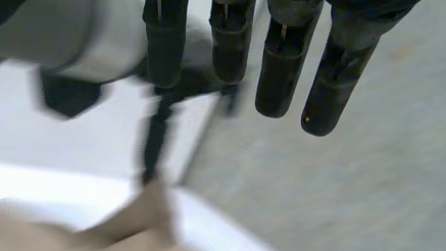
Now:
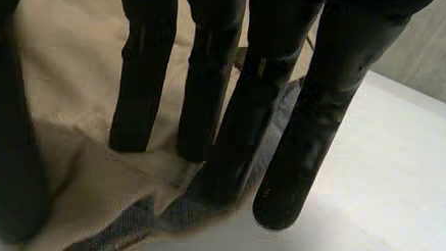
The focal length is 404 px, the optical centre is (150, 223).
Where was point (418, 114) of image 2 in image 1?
out of view
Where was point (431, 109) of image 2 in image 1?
out of view
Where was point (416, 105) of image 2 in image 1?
out of view
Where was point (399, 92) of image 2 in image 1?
out of view
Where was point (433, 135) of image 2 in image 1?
out of view
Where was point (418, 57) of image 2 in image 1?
out of view
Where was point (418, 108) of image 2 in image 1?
out of view
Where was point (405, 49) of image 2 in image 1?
out of view
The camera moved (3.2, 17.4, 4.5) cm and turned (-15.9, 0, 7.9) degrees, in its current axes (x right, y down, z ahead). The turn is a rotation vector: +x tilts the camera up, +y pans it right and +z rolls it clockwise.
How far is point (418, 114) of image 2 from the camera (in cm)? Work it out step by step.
Match in image 1: out of view, so can't triangulate
Depth ≈ 52.6 cm
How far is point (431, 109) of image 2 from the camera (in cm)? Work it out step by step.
Match in image 1: out of view, so can't triangulate
Depth ≈ 54.6 cm
